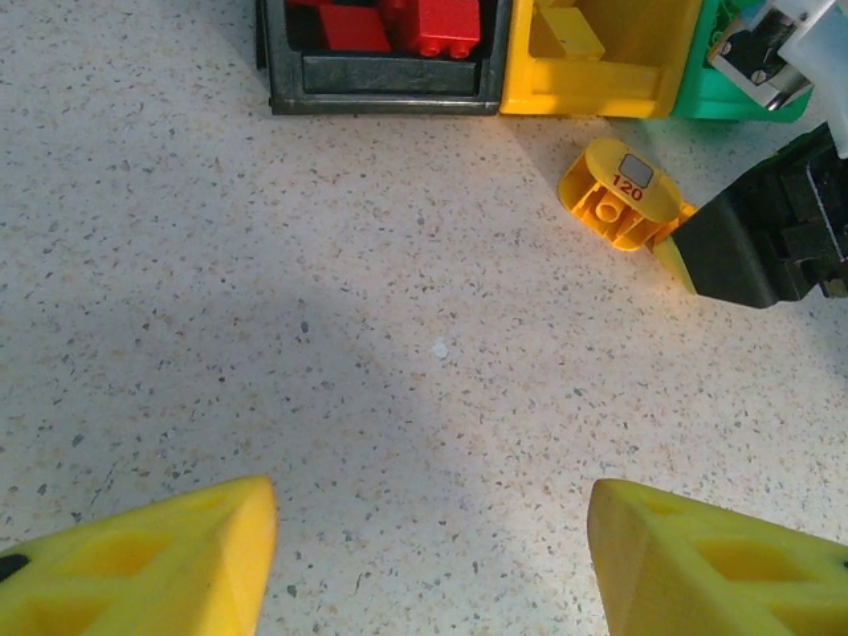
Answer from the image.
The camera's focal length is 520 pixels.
> Tell me the horizontal and vertical moves to align the end effector with the yellow rectangular plastic bin @ <561, 78>. Tell me briefly.
Go 70 millimeters right and 61 millimeters up.
